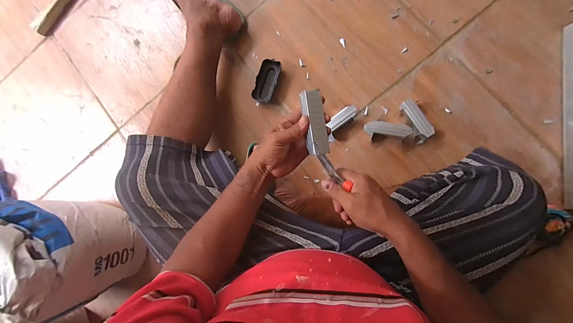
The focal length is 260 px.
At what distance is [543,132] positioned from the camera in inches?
22.81

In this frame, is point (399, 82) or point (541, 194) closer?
point (541, 194)

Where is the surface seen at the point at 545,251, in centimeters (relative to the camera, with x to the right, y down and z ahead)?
(55.9, 19.3, 55.6)

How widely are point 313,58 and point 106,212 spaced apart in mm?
640

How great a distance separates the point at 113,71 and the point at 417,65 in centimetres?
83.1

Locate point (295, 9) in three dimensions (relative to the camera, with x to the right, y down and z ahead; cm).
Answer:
(2.3, -40.3, 68.4)

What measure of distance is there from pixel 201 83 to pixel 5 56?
2.374 ft

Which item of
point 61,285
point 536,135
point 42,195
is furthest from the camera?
point 42,195

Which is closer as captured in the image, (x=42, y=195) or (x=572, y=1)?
(x=572, y=1)

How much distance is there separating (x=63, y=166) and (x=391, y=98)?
93.3cm

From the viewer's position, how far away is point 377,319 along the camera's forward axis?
29.3 centimetres

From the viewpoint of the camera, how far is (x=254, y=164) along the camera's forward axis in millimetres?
463

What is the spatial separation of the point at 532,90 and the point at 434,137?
242mm

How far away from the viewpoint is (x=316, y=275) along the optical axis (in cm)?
33.8

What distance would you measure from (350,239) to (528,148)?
0.474 metres

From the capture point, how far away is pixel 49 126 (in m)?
0.762

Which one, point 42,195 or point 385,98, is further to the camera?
point 42,195

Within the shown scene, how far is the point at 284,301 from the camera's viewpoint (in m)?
0.322

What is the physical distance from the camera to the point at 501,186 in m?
0.447

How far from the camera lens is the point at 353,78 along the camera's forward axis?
2.126ft

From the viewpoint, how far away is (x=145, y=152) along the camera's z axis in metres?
0.510

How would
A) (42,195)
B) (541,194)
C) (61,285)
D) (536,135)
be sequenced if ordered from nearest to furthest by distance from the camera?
(541,194) → (61,285) → (536,135) → (42,195)

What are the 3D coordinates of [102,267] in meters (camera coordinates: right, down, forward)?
(-0.404, 0.232, 0.565)
